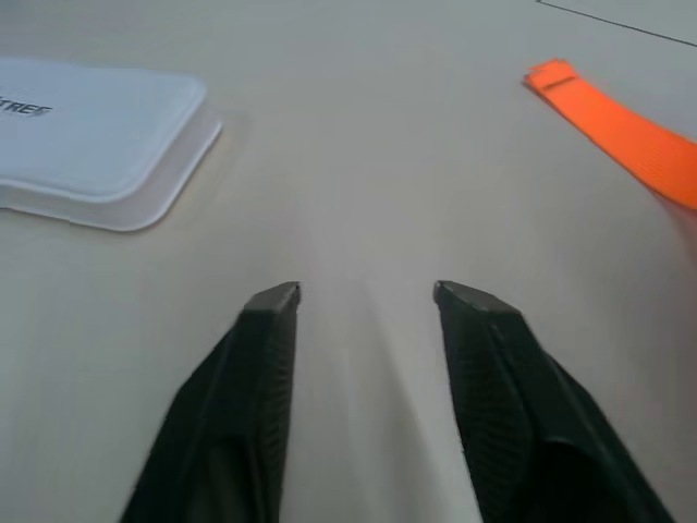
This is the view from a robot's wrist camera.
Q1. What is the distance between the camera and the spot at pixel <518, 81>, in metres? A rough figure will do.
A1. Around 0.24m.

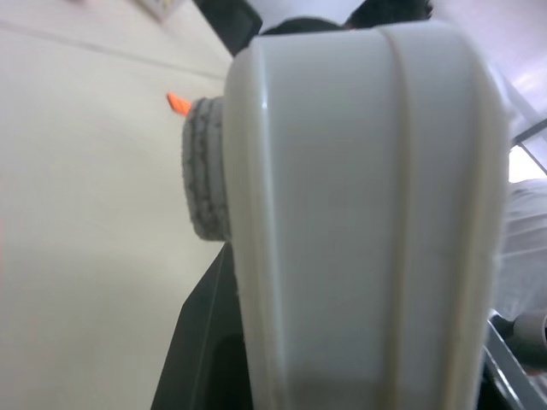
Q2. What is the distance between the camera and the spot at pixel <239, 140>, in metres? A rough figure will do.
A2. Around 0.05m.

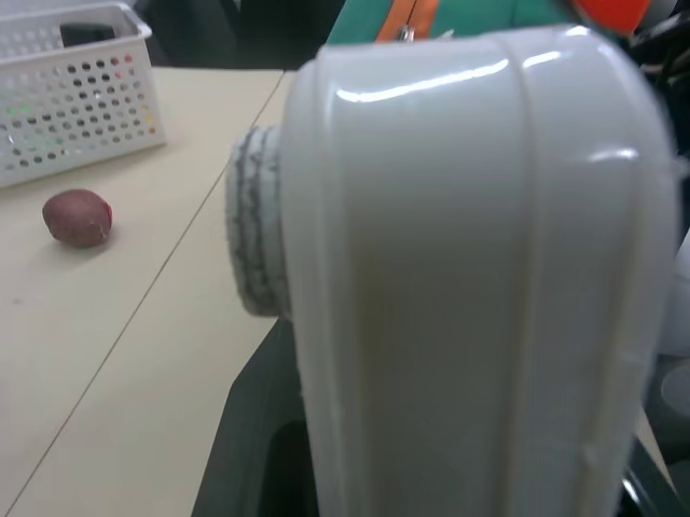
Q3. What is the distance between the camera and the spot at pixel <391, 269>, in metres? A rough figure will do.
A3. Around 0.05m.

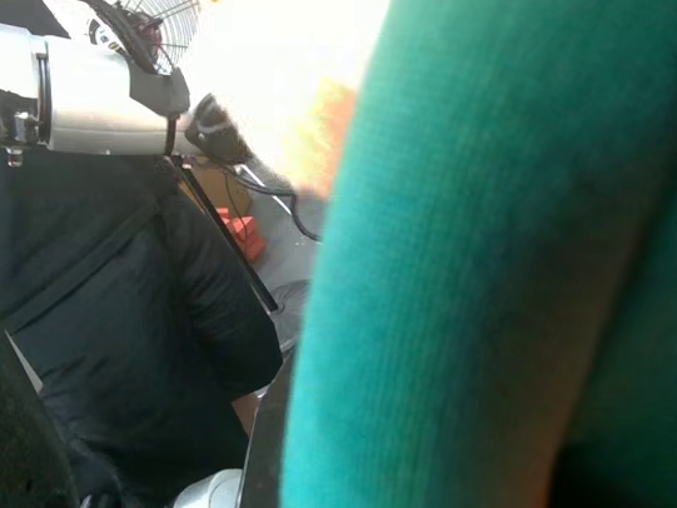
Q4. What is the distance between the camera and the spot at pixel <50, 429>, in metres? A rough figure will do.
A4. Around 0.24m.

